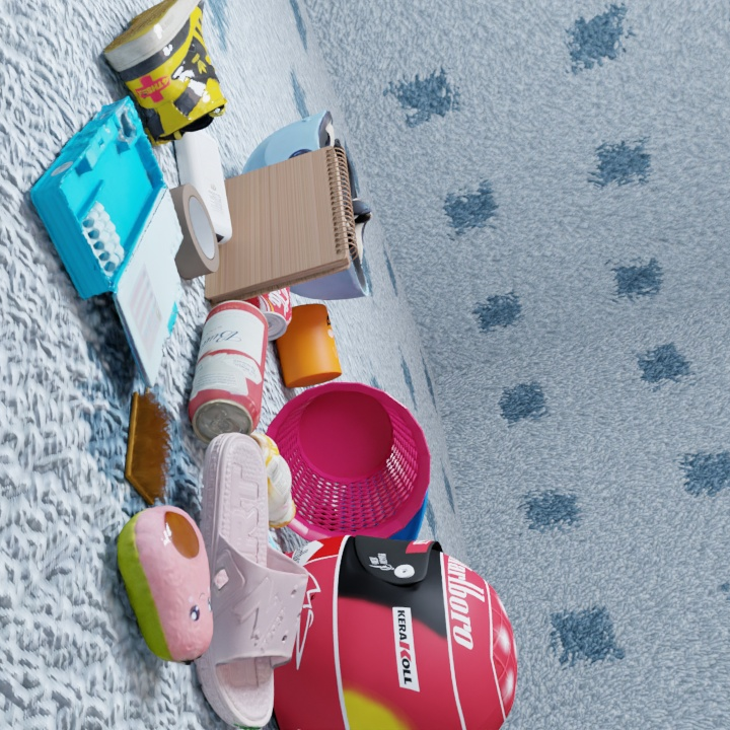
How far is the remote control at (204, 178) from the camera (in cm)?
103.9
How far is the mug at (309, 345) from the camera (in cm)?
126.5
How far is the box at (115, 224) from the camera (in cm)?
77.5
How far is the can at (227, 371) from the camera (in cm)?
89.8
